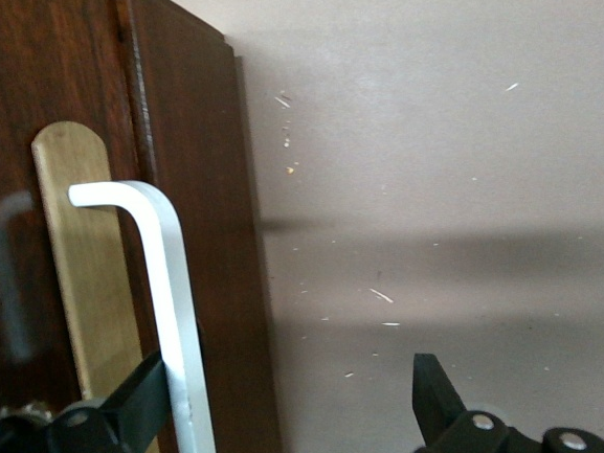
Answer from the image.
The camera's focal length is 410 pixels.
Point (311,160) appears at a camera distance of 10.7 in.
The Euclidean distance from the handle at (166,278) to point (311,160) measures 6.2 in.
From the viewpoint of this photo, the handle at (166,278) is 5.3 in away.
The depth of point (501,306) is 10.0 in.
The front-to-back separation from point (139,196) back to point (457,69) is 4.1 in.
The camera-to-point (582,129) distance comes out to 8.9 in.
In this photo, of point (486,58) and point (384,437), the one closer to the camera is point (486,58).
